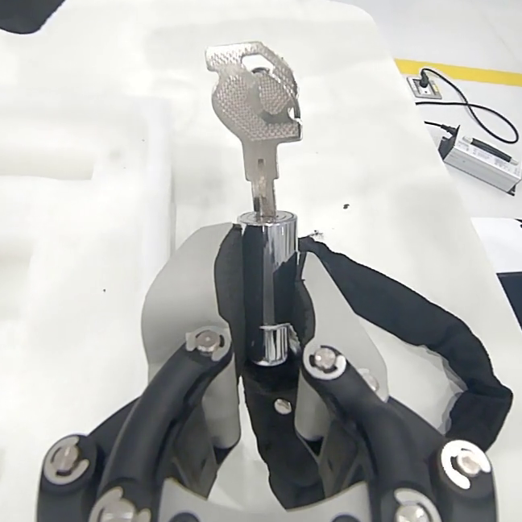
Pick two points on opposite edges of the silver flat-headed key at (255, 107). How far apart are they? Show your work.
Physical size ~ 4.7 cm
Opposite edges: (246, 43), (272, 216)
Apparent size = sqrt((272 - 246)**2 + (216 - 43)**2) = 175 px
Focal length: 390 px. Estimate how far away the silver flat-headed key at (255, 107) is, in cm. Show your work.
Distance from the camera = focal length * physical size / apparent size = 390 * 4.7 / 175 = 10.5 cm
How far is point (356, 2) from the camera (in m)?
1.81
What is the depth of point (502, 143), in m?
1.44
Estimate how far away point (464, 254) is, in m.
0.33
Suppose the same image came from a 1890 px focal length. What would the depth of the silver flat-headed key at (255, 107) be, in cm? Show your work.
Distance from the camera = focal length * physical size / apparent size = 1890 * 4.7 / 175 = 50.8 cm
